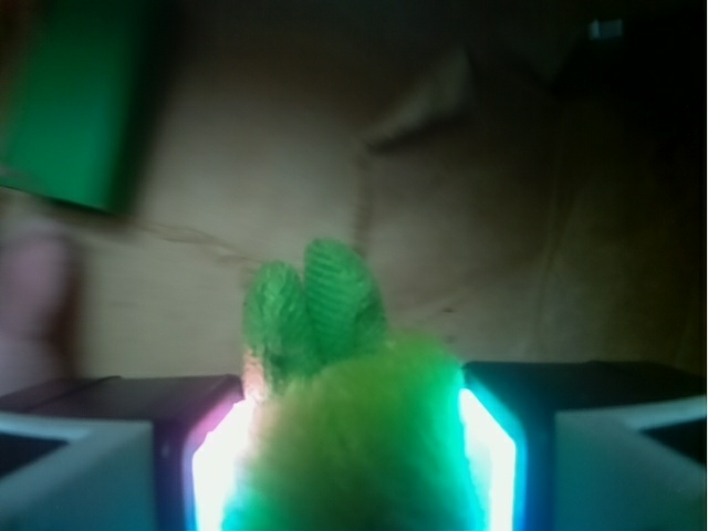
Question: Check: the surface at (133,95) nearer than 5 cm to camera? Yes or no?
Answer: no

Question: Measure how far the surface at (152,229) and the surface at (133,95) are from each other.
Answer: 3.8 cm

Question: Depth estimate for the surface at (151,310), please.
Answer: 9.1 cm

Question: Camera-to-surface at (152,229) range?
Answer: 9.3 cm

